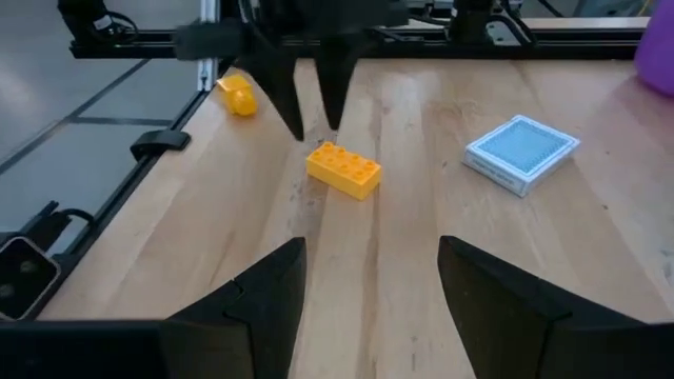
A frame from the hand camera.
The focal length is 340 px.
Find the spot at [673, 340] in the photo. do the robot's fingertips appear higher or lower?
higher

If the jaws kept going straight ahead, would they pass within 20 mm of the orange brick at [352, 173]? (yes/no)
no

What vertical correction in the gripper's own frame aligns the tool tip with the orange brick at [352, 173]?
down: 34 mm

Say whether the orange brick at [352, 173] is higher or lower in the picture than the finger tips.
higher

